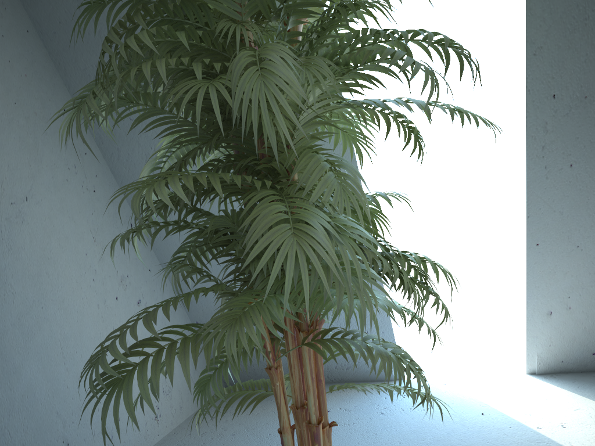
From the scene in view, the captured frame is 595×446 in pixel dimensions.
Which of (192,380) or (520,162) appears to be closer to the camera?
(520,162)

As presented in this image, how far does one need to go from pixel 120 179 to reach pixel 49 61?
0.58m

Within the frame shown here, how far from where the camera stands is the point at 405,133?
1305mm

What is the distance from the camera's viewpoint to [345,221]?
86 cm

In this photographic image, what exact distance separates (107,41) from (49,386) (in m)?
1.35

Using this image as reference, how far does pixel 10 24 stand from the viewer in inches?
74.4

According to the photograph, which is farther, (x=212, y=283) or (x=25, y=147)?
(x=212, y=283)

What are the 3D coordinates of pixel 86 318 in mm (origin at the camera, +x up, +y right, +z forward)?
(-388, -856, 2089)

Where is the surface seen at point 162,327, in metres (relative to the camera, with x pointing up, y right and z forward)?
(-0.53, -0.69, 2.64)

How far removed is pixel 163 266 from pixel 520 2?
2.00 m

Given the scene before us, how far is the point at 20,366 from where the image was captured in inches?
68.7

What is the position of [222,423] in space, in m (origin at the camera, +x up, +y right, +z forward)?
(-1.02, -0.38, 2.62)

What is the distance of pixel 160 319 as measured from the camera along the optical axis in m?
2.63

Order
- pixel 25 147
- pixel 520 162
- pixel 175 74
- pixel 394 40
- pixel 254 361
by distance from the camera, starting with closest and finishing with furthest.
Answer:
1. pixel 394 40
2. pixel 175 74
3. pixel 25 147
4. pixel 520 162
5. pixel 254 361

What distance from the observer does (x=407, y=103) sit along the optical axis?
3.93 feet

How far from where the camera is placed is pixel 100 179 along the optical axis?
229cm

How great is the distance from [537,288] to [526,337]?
0.35m

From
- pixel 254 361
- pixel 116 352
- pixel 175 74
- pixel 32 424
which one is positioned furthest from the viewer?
pixel 254 361

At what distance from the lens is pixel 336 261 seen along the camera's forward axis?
77 cm

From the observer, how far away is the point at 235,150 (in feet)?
4.06

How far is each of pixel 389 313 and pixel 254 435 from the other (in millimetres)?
1746

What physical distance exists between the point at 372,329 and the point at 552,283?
0.92 m

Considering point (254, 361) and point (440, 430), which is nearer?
point (440, 430)
